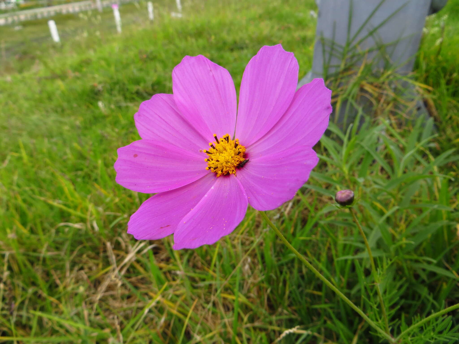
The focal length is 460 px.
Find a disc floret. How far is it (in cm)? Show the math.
Position in the image: (224, 155)
Opposite edges: (215, 172), (236, 138)
Apparent span = √((236 - 215)² + (172 - 138)²) = 40 px
Actual span ≈ 1.4 cm
Depth = focal length × actual span / apparent span = 460 × 1.4 / 40 = 16.1 cm
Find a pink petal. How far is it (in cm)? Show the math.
Position in the image: (265, 91)
Opposite edges: (244, 145), (282, 48)
Apparent span = √((282 - 244)² + (145 - 48)²) = 104 px
Actual span ≈ 3.5 cm
Depth = focal length × actual span / apparent span = 460 × 3.5 / 104 = 15.5 cm
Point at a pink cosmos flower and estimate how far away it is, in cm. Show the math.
Position in the image: (221, 147)
Opposite edges: (127, 224), (320, 79)
Apparent span = √((320 - 127)² + (224 - 79)²) = 241 px
Actual span ≈ 8.1 cm
Depth = focal length × actual span / apparent span = 460 × 8.1 / 241 = 15.5 cm
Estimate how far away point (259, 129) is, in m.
0.163
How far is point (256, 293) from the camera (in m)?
0.235
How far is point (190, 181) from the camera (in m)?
0.158
